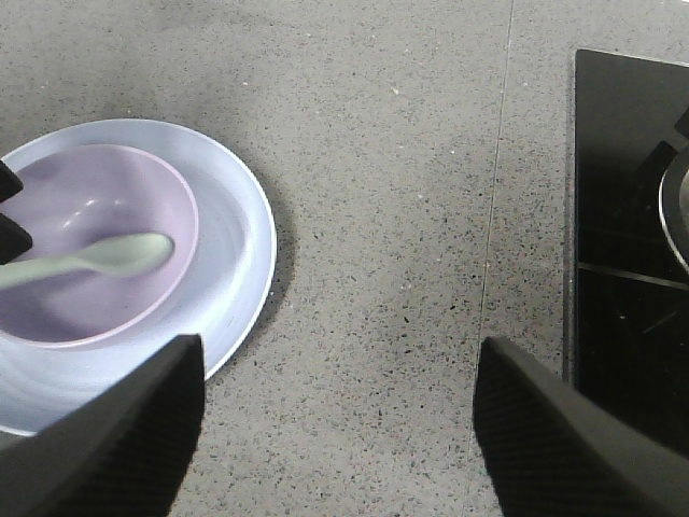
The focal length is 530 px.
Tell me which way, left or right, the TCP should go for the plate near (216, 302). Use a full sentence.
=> In this image, the plate near (216, 302) sits on the gripper's left.
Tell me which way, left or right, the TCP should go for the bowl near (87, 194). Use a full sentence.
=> In this image, the bowl near (87, 194) sits on the gripper's left.
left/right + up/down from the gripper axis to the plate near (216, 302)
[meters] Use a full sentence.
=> To line the gripper up with the plate near (216, 302) in its own frame, it should move 0.080 m to the left and 0.087 m down.
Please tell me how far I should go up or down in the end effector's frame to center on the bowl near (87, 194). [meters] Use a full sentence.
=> For the arm to point straight at the bowl near (87, 194), its up/down shift in the gripper frame is 0.029 m down.
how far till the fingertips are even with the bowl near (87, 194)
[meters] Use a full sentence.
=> In the gripper's forward direction, the gap from the tips to the bowl near (87, 194) measures 0.249 m.
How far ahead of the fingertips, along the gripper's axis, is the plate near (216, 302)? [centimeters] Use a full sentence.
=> In the pointing direction, the distance still to close between the jaws and the plate near (216, 302) is 20.2 cm.
